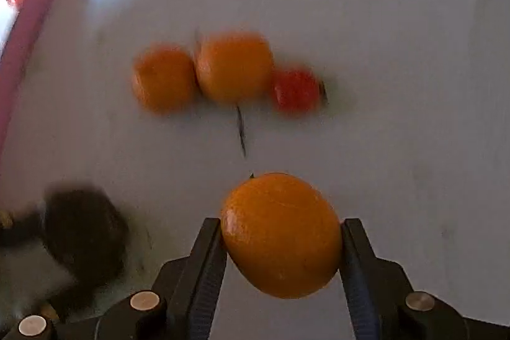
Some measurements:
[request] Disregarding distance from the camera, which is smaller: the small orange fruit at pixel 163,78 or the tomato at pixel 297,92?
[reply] the tomato
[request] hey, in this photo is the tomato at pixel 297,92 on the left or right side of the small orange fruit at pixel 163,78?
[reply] right
